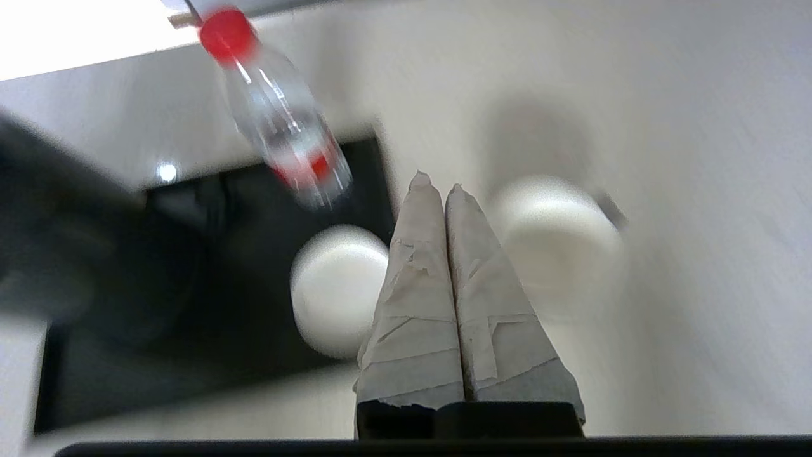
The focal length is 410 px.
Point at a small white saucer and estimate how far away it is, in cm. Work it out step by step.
Pixel: (339, 285)
Edges: (315, 349), (352, 225)
Apparent span = √((352 − 315)² + (349 − 225)²) = 129 px
Real span ≈ 12.3 cm
Depth = focal length × real span ÷ apparent span = 410 × 12.3 ÷ 129 = 39.1 cm
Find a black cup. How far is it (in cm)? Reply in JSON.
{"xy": [93, 245], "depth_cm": 30.3}
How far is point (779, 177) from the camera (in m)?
0.385
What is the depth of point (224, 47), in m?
0.292
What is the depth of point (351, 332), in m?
0.374
